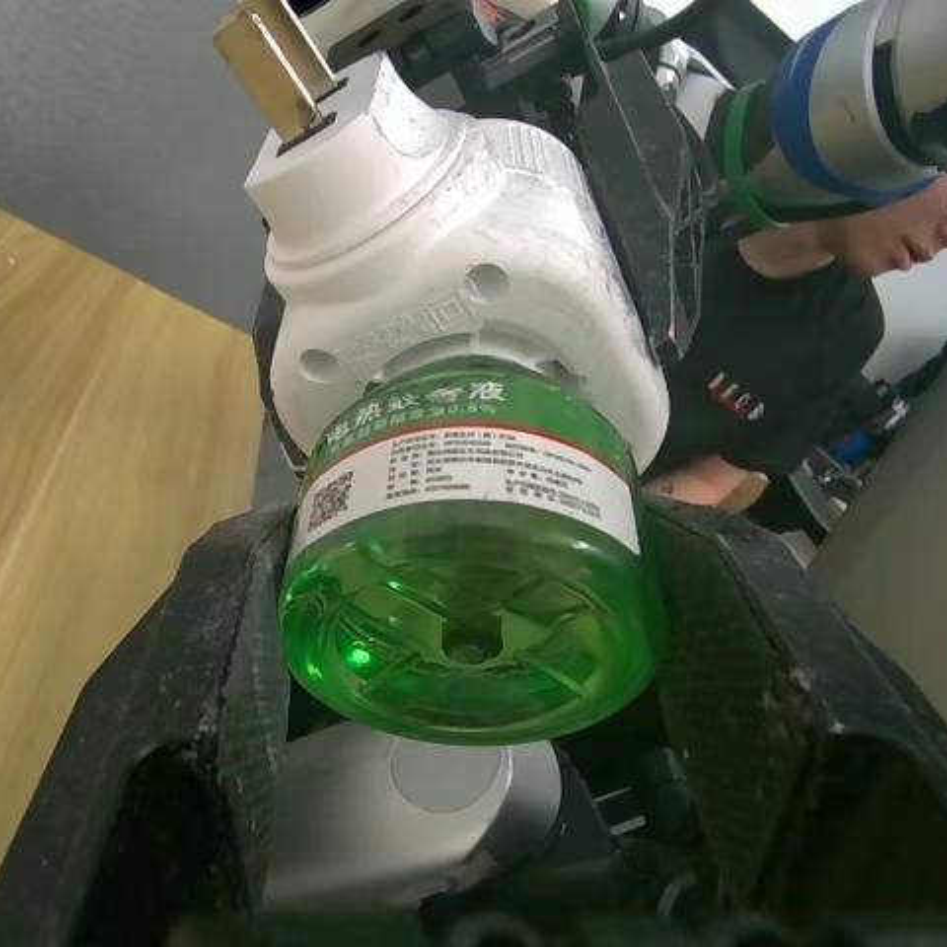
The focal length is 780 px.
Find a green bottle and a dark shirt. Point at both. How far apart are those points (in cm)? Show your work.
Green bottle: pixel (470, 596), depth ≈ 8.1 cm
Dark shirt: pixel (772, 360), depth ≈ 87.8 cm
Difference in the image plane ≈ 43.9 cm
Depth difference = 87.8 - 8.1 = 79.7 cm
Total distance = √(difference in the image plane² + depth difference²) = √(43.9² + 79.7²) = 91.0 cm
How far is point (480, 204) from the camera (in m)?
0.096
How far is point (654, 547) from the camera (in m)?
0.086
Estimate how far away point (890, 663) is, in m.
0.063
